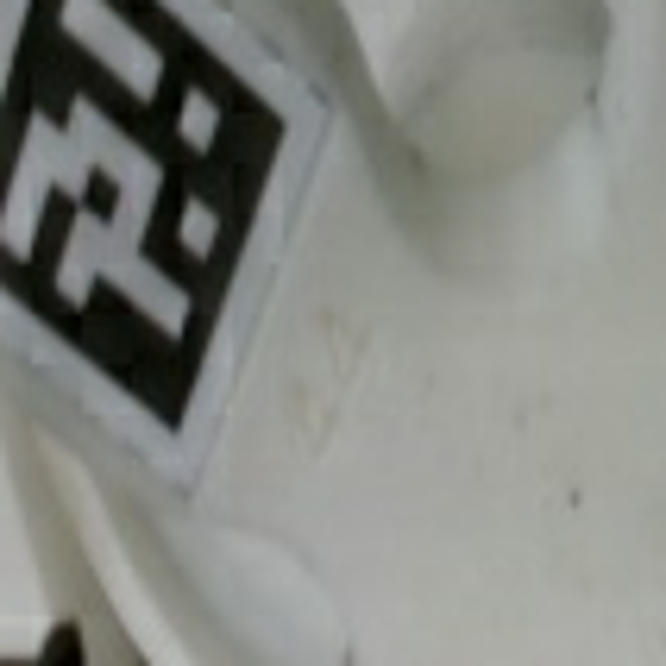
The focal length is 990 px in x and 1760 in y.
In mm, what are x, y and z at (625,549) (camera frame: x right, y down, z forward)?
(27, 11, 89)

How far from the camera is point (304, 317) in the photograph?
0.275 feet

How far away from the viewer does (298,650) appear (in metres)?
0.231

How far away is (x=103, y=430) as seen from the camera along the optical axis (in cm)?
8.7

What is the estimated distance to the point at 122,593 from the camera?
22.2cm

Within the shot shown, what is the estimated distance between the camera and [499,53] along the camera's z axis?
0.105m

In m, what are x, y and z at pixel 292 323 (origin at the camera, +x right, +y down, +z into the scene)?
(-0.003, 0.000, 0.084)

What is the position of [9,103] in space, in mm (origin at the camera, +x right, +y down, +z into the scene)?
(-25, -10, 80)

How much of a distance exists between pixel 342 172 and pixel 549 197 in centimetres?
2.0

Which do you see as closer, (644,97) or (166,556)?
(644,97)

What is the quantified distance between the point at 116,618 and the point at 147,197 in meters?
0.158

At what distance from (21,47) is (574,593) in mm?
54

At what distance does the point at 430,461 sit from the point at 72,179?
0.033m

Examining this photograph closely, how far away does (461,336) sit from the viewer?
0.084 meters

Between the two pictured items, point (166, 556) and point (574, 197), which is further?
point (166, 556)

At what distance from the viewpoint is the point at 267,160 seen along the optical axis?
0.080m

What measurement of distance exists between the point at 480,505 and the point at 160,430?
2.8 cm

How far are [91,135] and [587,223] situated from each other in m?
0.041

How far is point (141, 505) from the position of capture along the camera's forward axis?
22.6 cm

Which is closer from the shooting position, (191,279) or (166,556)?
(191,279)

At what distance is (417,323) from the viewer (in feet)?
0.274
